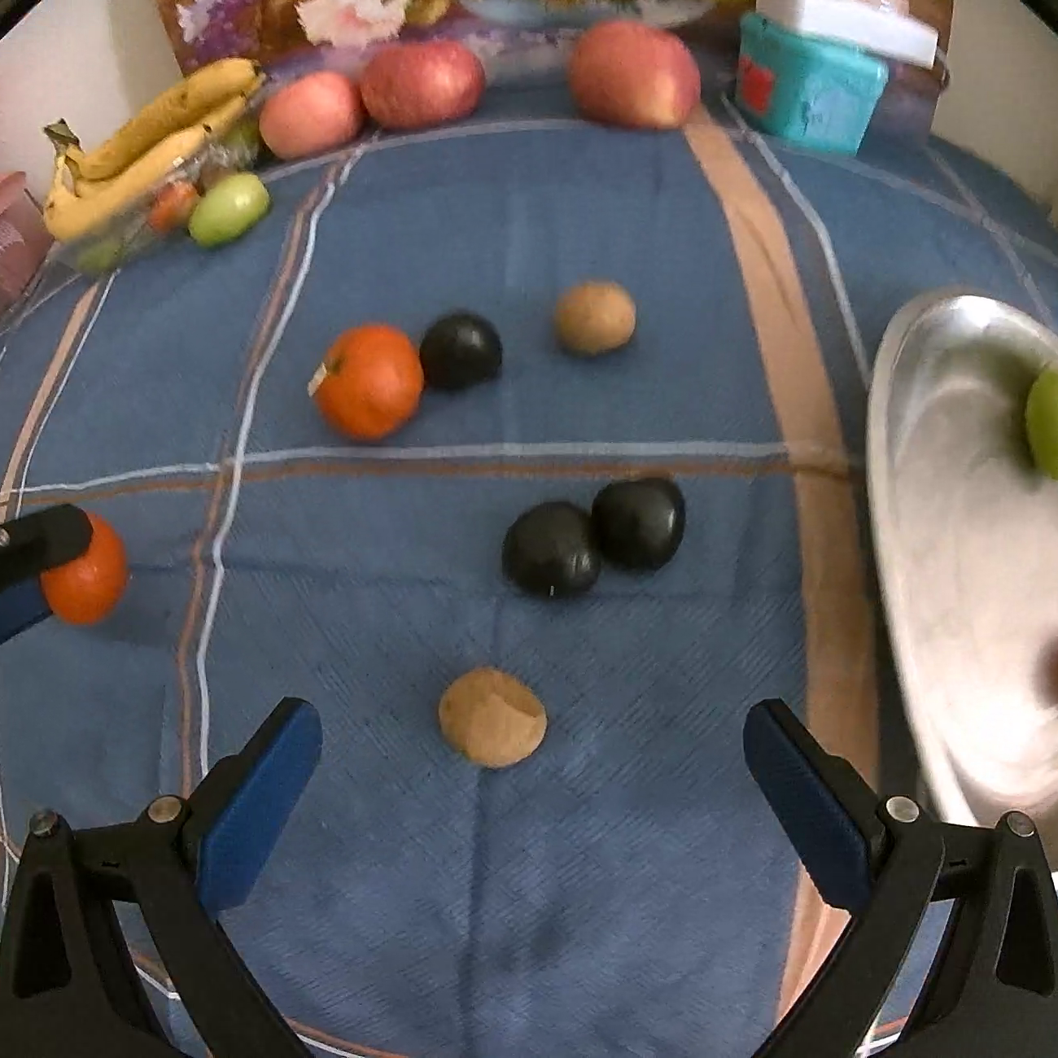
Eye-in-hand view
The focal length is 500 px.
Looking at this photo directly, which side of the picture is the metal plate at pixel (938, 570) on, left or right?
right
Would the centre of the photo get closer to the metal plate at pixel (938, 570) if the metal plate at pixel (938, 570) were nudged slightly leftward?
yes
